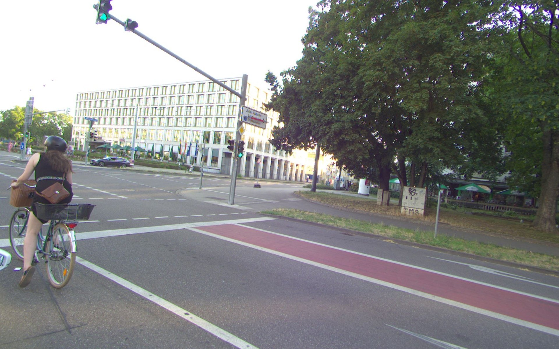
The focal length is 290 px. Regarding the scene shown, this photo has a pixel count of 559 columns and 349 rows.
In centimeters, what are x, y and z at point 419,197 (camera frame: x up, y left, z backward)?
(-76, -745, -1549)

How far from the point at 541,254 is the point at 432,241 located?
12.8 feet

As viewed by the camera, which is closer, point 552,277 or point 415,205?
point 552,277

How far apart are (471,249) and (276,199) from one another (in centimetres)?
1200

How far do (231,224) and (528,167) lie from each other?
20493 millimetres

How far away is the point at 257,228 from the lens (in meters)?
8.86

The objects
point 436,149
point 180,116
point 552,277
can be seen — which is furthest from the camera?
point 180,116

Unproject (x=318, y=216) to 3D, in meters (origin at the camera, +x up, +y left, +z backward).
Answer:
(-1.51, -1.71, -13.15)

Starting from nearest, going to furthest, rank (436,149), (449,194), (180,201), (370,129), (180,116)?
(436,149)
(180,201)
(370,129)
(449,194)
(180,116)

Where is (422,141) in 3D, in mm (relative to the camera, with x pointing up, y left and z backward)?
(1643, -5966, -12125)

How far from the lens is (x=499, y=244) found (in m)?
11.1

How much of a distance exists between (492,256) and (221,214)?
8.96m

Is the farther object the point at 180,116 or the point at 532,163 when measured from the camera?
the point at 180,116

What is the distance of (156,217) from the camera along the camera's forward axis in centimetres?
850

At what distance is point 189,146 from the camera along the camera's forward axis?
76.8 metres

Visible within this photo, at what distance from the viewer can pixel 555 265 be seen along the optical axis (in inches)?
324

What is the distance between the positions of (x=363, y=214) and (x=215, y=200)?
8204mm

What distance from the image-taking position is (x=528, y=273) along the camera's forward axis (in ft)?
24.4

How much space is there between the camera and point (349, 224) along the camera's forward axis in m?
11.4

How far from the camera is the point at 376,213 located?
51.5 feet

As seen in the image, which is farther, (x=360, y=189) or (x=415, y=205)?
(x=360, y=189)

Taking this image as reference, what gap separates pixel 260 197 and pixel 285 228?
937cm

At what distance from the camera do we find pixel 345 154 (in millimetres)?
14588
